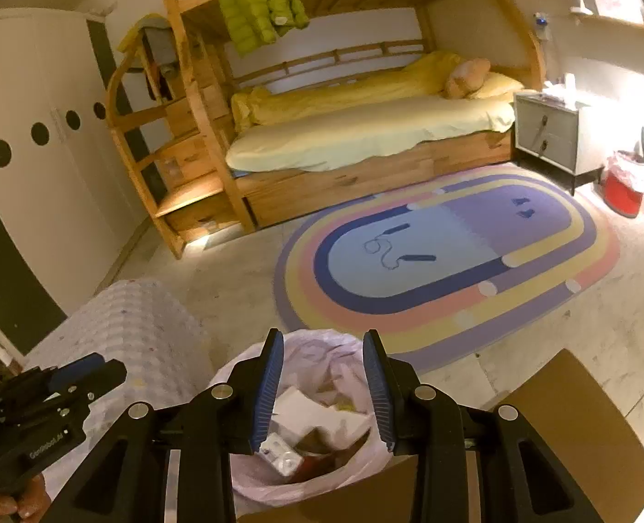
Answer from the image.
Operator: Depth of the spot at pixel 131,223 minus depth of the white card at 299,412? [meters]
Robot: 1.41
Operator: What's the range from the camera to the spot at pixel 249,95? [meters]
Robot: 1.83
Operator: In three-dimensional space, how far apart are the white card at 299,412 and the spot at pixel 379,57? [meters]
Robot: 2.78
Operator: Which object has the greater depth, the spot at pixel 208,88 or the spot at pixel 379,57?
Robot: spot at pixel 379,57
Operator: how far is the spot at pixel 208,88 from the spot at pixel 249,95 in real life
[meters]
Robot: 0.37
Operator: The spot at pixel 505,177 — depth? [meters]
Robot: 1.20
